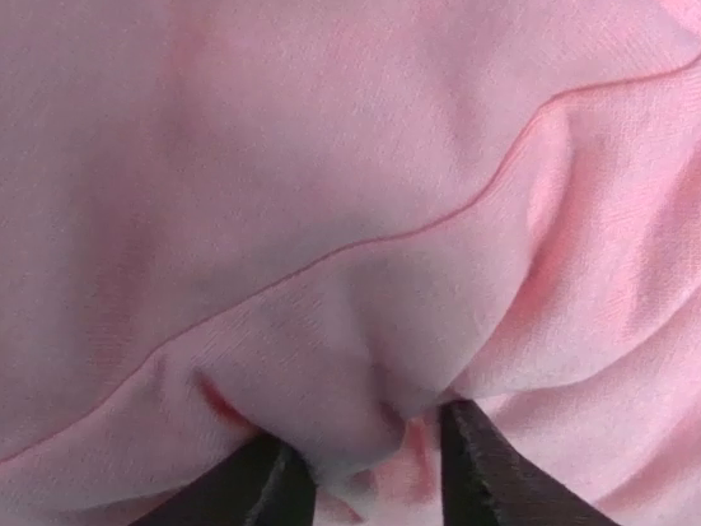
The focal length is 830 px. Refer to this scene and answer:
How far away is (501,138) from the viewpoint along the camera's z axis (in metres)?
0.100

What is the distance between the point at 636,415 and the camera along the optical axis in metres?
0.138

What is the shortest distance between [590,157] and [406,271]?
1.10 inches

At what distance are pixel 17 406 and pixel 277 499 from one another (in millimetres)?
41

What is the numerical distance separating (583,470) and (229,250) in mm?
83

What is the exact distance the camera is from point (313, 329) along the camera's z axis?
0.362 feet

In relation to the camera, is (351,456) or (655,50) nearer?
(655,50)

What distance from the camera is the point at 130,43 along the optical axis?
91 millimetres

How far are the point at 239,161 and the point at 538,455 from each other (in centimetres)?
8.0

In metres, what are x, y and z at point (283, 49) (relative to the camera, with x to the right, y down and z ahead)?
(-0.007, -0.023, 0.091)

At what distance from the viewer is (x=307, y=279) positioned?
106mm

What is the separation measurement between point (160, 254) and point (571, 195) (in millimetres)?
54

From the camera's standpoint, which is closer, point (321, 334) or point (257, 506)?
point (257, 506)

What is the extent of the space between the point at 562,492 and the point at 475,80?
49 mm

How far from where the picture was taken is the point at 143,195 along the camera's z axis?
0.101 m

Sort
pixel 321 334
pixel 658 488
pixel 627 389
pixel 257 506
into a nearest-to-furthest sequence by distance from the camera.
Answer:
pixel 257 506 → pixel 321 334 → pixel 627 389 → pixel 658 488

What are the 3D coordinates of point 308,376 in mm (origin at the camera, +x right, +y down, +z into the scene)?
(-6, 16, 114)

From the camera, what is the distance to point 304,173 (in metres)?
0.097

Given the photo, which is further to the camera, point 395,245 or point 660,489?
point 660,489

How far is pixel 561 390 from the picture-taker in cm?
13.3

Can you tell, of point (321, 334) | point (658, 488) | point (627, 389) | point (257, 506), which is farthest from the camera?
point (658, 488)

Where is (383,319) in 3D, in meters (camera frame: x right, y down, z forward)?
(0.005, 0.008, 0.110)

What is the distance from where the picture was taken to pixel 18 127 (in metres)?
0.093
